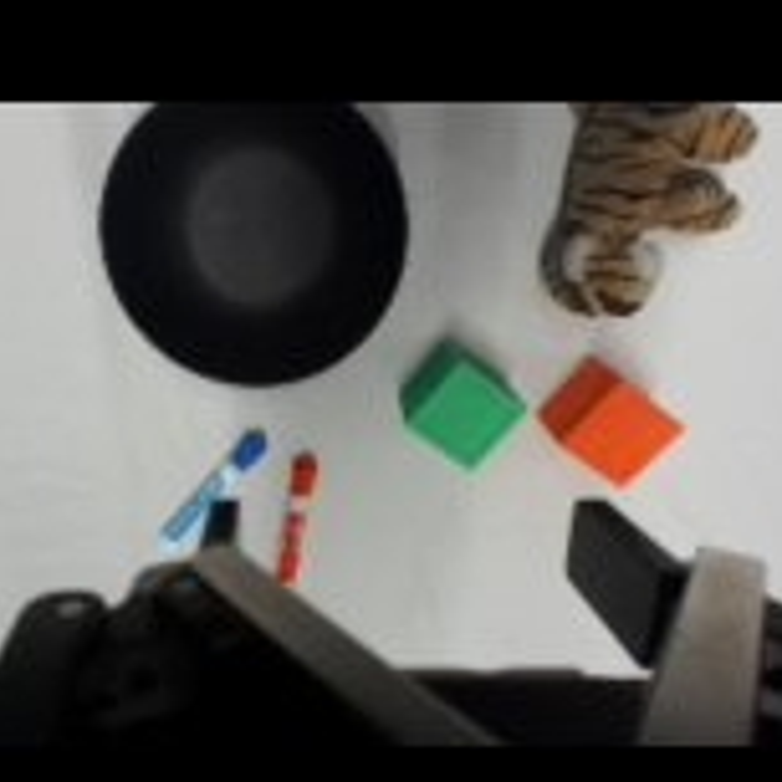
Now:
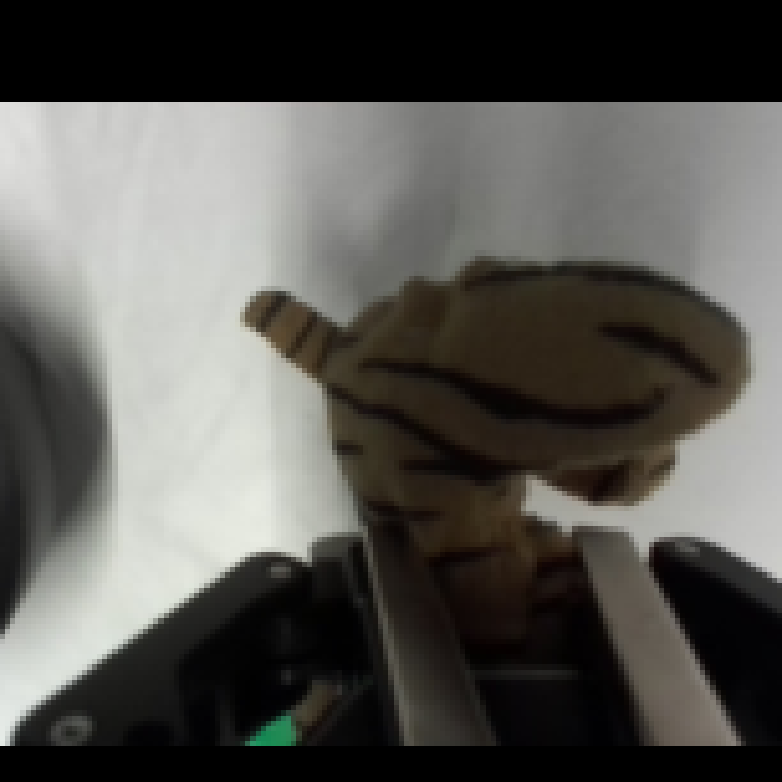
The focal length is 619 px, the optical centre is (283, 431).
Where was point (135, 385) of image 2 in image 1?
[413, 189]
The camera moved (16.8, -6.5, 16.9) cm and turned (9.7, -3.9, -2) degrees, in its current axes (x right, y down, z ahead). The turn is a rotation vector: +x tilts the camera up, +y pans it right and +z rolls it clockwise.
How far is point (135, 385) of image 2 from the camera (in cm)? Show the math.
Match in image 1: (413, 189)
Lens distortion: small
Corrected for the turn = (413, 189) rotated by (-9.7, 3.9, 2) degrees = (457, 306)
Parallax in x = 457 - 135 = 322 px
Pixels from centre = 457 - 283 = 174 px
Depth = (focal length * move right - pixels from centre * move ahead) / parallax = (619 * 16.8 - 174 * 16.9) / 322 = (10399.2 - 2940.6) / 322 = 7458.6 / 322 = 23.2 cm
